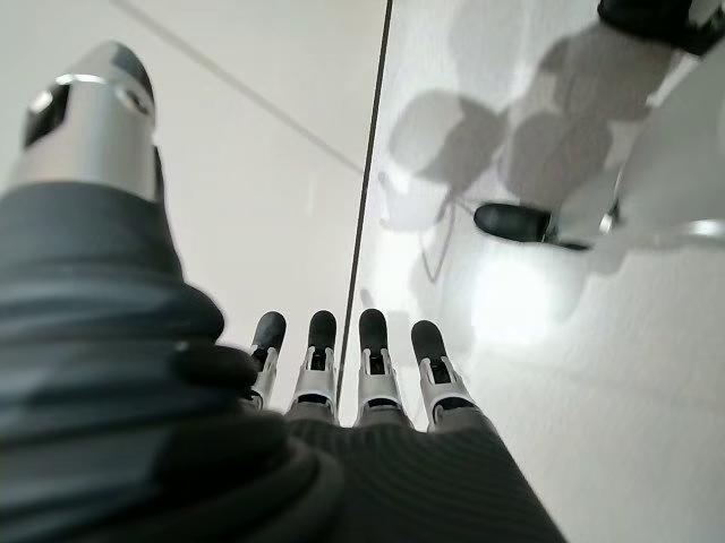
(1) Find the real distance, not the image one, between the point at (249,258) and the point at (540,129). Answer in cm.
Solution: 54.7 centimeters
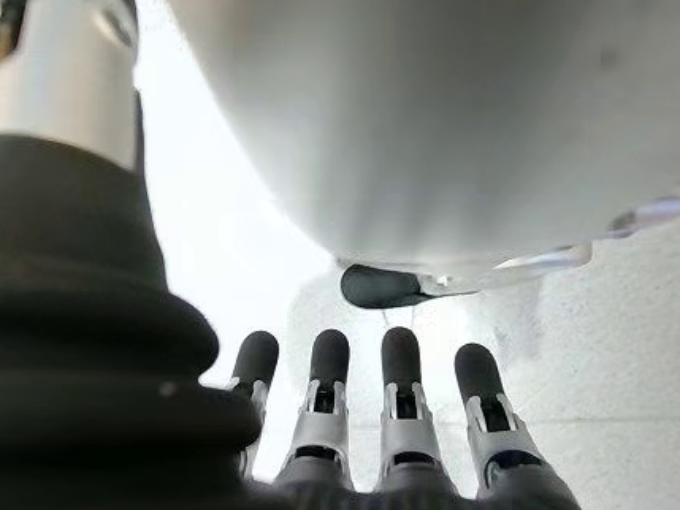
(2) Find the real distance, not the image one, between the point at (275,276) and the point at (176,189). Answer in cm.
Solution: 17.2 centimeters
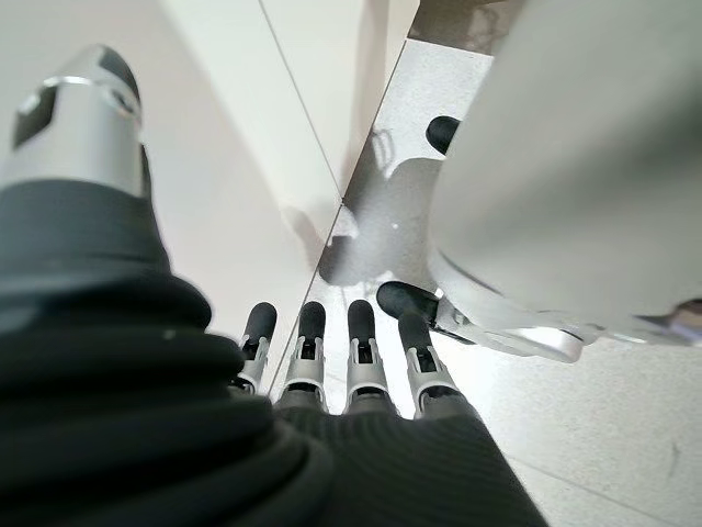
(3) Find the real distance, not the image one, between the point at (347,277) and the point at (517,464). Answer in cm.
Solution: 39.8 centimeters
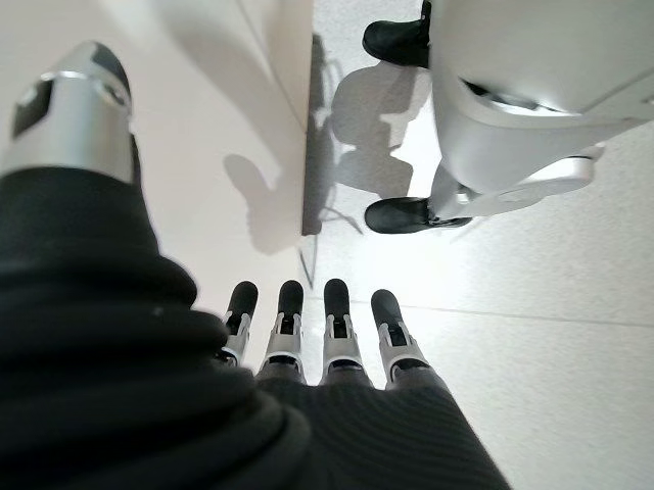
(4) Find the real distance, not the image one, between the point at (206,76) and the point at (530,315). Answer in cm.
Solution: 63.0 centimeters
